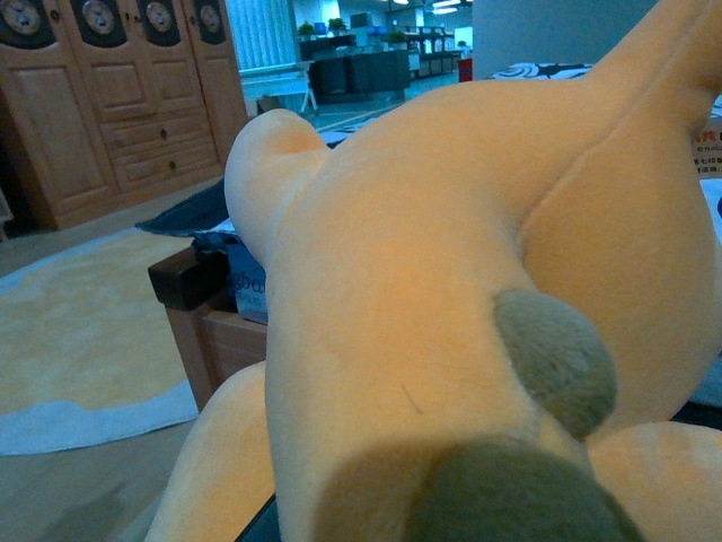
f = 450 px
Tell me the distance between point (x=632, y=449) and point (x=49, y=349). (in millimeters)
Approx. 1479mm.
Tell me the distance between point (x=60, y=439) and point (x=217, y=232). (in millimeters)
Approx. 836mm.
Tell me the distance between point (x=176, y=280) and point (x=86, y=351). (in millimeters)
Approx. 983mm.
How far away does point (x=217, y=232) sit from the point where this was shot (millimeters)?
Approx. 355mm.
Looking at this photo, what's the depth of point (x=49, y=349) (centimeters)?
Approx. 123.9cm.
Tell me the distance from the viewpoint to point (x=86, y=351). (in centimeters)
Approx. 120.5cm.
